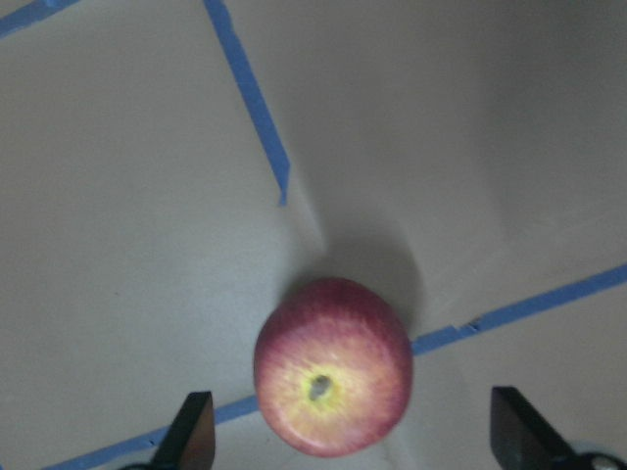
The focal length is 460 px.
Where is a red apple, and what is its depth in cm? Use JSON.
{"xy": [334, 367], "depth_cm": 18.9}
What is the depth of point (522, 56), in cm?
21.8
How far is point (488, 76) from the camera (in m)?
0.220
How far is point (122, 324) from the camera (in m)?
0.257
